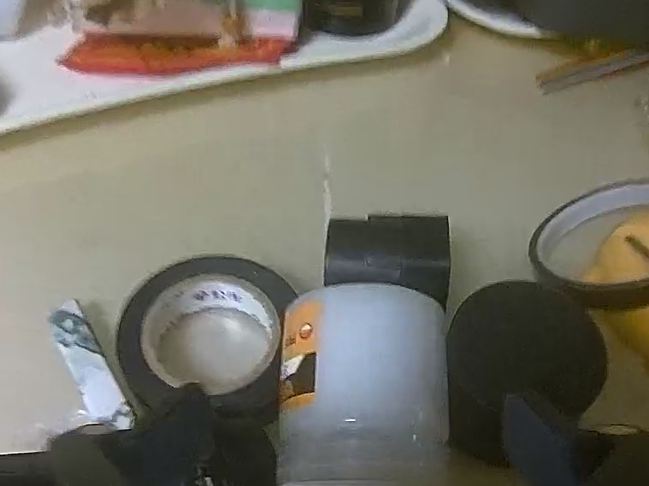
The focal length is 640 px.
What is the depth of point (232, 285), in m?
0.241
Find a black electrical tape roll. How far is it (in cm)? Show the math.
Pixel: (404, 251)
Edges: (326, 253), (450, 262)
Span in pixels = sqrt((450 - 326)^2 + (262 - 253)^2) = 124 px
Physical span ≈ 4.5 cm
Depth = focal length * physical span / span in pixels = 640 * 4.5 / 124 = 23.2 cm
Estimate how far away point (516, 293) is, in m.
0.218
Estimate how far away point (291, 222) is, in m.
0.286
